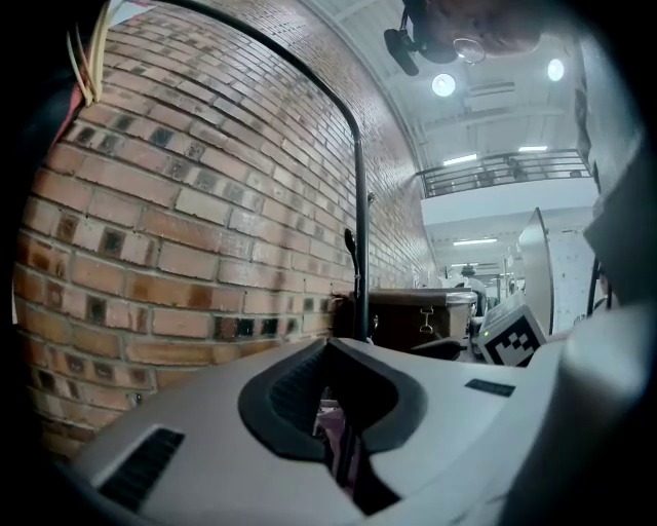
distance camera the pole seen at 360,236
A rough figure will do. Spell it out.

twenty-nine centimetres

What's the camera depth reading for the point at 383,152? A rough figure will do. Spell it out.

one hundred twenty-nine centimetres

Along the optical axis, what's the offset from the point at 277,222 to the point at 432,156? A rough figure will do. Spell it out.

three hundred fifty centimetres

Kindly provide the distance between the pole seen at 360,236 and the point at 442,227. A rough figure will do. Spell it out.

four hundred four centimetres

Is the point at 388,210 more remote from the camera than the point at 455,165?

no

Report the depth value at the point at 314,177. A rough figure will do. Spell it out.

fifty-three centimetres

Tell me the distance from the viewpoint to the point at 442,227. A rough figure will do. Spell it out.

three hundred twenty-three centimetres

